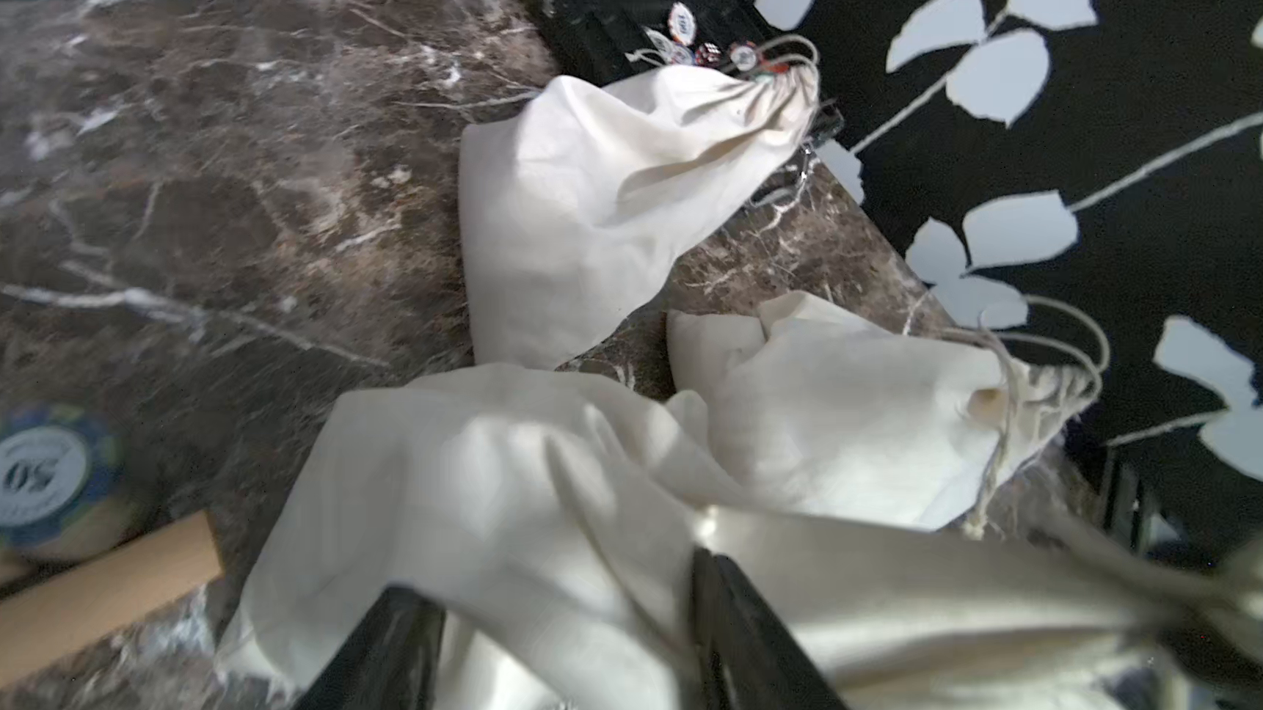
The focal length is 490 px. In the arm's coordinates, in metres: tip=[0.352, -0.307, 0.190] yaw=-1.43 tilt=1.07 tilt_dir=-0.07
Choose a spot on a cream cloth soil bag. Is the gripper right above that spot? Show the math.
Cream cloth soil bag: at (609, 177)
Where the gripper would land: (565, 576)
Error right in the picture ≈ 0.059 m
Error up in the picture ≈ 0.197 m
Picture right, in the arm's axes = (cos(yaw), sin(yaw)) = (cos(-1.43), sin(-1.43)) = (0.140, -0.990)
Picture up, in the arm's axes = (-sin(yaw), cos(yaw)) = (0.990, 0.140)
Move = error right × picture right + error up × picture up = 0.059 × (0.140, -0.990) + 0.197 × (0.990, 0.140) = (0.203, -0.031) m
New position = tip + move = (0.352, -0.307) + (0.203, -0.031) = (0.555, -0.338) m
Distance to move = √(0.203² + (-0.031)²) = 0.205 m
Lined up (within 0.02 m)? 0.205 ≥ 0.02, so no
